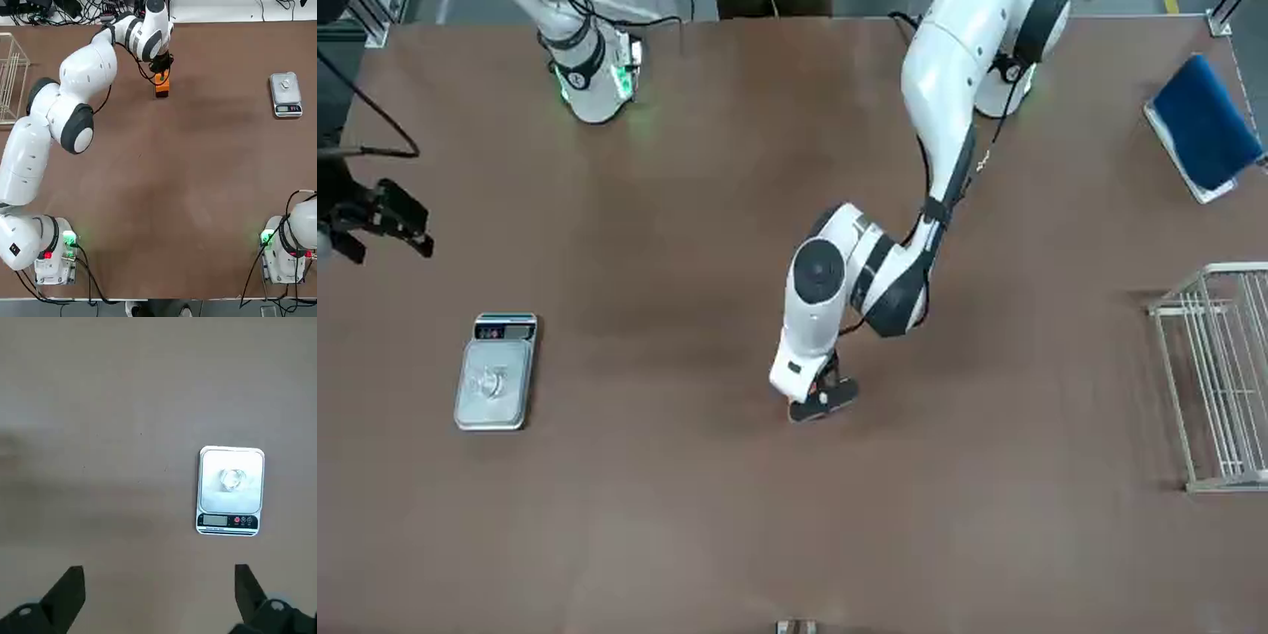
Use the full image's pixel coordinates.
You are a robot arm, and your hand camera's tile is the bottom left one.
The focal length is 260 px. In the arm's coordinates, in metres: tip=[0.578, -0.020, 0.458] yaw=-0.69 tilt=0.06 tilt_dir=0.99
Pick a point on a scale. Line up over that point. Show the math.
Scale: pixel (230, 506)
Where the gripper would land: (174, 489)
Offset right in the image ≈ 0.127 m
Offset up in the image ≈ -0.034 m
Image right, in the arm's axes = (cos(yaw), sin(yaw)) = (cos(-0.69), sin(-0.69)) = (0.771, -0.637)
Image up, in the arm's axes = (-sin(yaw), cos(yaw)) = (0.637, 0.771)
Move = offset right × image right + offset up × image up = 0.127 × (0.771, -0.637) + (-0.034) × (0.637, 0.771) = (0.076, -0.107) m
Target = tip + move = (0.578, -0.020) + (0.076, -0.107) = (0.654, -0.127) m
Distance to move = √(0.076² + (-0.107)²) = 0.131 m
Lined up before the move (within 0.02 m)? 0.131 ≥ 0.02, so no
